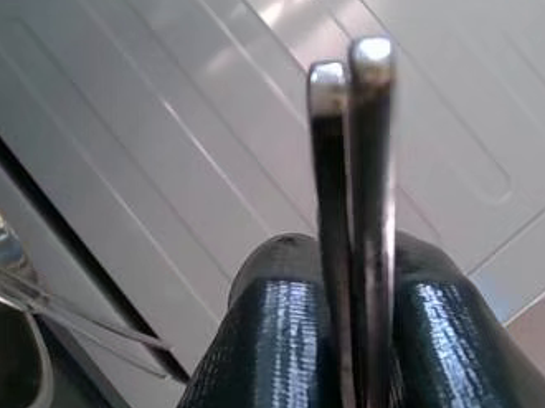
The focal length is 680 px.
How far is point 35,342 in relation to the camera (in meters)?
0.30

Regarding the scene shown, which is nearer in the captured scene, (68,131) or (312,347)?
(312,347)

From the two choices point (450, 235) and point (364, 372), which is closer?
point (364, 372)

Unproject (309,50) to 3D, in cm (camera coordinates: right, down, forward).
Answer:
(3.4, -13.9, 60.0)

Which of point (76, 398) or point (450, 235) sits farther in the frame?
point (450, 235)

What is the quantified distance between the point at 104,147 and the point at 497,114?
35.6cm

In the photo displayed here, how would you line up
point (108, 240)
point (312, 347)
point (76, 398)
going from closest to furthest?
point (312, 347) < point (76, 398) < point (108, 240)

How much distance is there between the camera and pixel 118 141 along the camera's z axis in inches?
22.74

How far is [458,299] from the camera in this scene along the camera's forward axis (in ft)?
0.22

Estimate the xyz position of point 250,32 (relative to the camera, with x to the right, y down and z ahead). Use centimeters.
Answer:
(-2.1, -15.5, 59.8)

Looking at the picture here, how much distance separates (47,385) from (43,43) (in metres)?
0.38

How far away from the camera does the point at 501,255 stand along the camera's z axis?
0.58 meters

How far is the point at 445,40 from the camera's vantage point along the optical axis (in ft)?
1.98

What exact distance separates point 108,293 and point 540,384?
1.758ft

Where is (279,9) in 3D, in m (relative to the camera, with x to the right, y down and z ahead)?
(0.007, -0.178, 0.602)

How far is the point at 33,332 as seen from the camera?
299 mm

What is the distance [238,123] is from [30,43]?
0.19 metres

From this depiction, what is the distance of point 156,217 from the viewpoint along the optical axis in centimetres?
57.5

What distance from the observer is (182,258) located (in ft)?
1.88

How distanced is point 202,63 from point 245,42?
4.4 cm

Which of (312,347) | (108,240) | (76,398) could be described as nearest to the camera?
(312,347)

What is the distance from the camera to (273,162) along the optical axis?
23.32 inches
